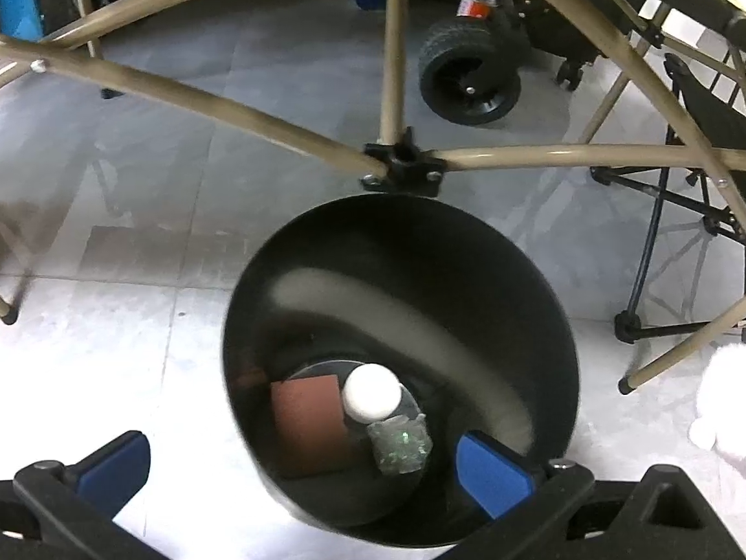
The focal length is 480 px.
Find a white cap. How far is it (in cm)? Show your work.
Location: (371, 390)
Endpoints: (357, 422), (385, 367)
Size in pixels = √((385 − 357)² + (422 − 367)²) = 62 px
True size ≈ 6.5 cm
Distance from the camera = focal length × true size ÷ size in pixels = 480 × 6.5 ÷ 62 = 50.3 cm
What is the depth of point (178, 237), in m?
0.603
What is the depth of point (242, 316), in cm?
28.9
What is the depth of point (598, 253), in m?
0.655
